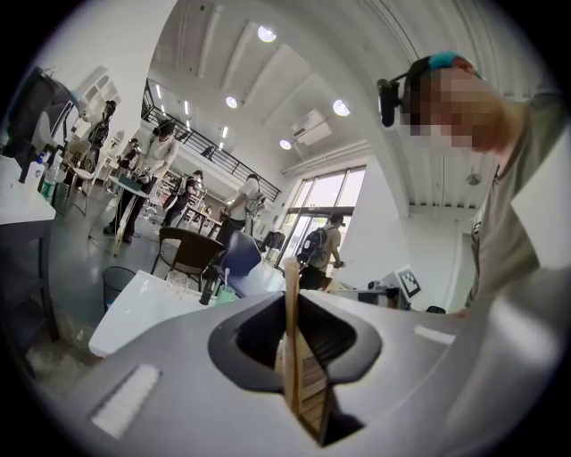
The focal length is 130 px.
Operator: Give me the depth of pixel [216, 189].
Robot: About 573.8 centimeters.
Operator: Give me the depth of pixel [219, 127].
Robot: About 451.5 centimeters.
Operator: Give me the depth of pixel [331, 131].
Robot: About 406.4 centimeters.
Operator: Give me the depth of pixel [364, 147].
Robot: About 344.1 centimeters.
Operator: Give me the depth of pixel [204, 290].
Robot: About 48.1 centimeters.
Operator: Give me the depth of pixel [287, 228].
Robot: About 549.7 centimeters.
